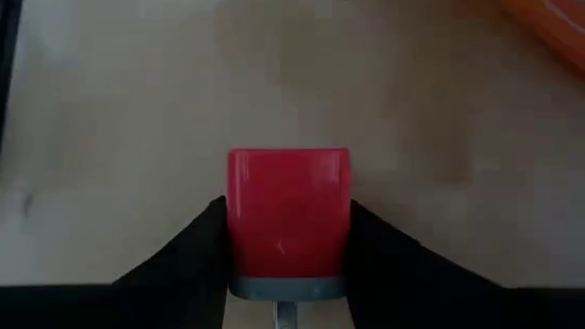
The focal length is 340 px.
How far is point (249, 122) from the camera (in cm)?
13.5
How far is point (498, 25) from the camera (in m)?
0.113
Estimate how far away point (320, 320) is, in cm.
11.6
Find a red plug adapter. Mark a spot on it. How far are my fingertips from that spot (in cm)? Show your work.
Where the fingertips would meet: at (282, 217), depth: about 10.9 cm
Red plug adapter: at (288, 220), depth: about 8.8 cm
Forward = object depth - fingertip depth = 8.8 - 10.9 = -2.1 cm
Right of the fingertips: about 0.0 cm
Down from the fingertips: about -0.3 cm
Distance = sqrt(forward^2 + right^2 + down^2) = sqrt((-2.1)^2 + 0.0^2 + (-0.3)^2) = 2.1 cm
